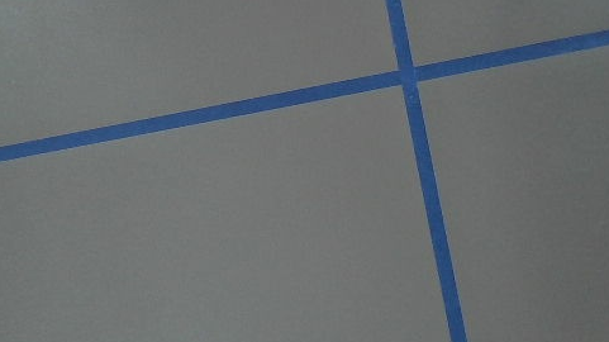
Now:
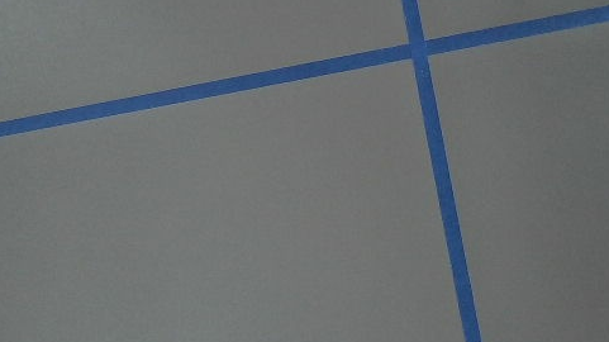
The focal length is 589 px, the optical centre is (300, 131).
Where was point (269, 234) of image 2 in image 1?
[261, 258]
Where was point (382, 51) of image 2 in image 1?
[372, 77]
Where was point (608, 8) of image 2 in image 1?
[592, 35]
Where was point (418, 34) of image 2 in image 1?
[407, 61]
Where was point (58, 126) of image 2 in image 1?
[54, 151]
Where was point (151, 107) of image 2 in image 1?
[145, 132]
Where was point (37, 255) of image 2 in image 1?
[33, 278]
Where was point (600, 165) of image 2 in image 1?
[586, 189]
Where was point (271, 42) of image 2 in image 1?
[263, 68]
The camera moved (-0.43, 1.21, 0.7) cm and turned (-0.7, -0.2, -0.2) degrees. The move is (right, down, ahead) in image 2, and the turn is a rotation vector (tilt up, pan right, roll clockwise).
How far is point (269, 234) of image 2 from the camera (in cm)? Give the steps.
Match in image 1: (261, 258)
Lens distortion: small
Without the rotation = (261, 258) rotated by (0.7, 0.2, 0.2) degrees = (263, 250)
Disparity in y = 250 - 234 = 16 px
Pixels from centre = 250 - 131 = 119 px
Depth = (focal length * move down - pixels from centre * move ahead) / disparity = (589 * 1.21 - 119 * 0.7) / 16 = (712.69 - 83.3) / 16 = 629.39 / 16 = 39.3 cm
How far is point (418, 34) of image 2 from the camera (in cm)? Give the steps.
Match in image 1: (407, 61)
Lens distortion: small
Without the rotation = (407, 61) rotated by (0.7, 0.2, 0.2) degrees = (410, 54)
Disparity in y = 54 - 34 = 20 px
Pixels from centre = 54 - 131 = -77 px
Depth = (focal length * move down - pixels from centre * move ahead) / disparity = (589 * 1.21 - (-77) * 0.7) / 20 = (712.69 - (-53.9)) / 20 = 766.59 / 20 = 38.3 cm
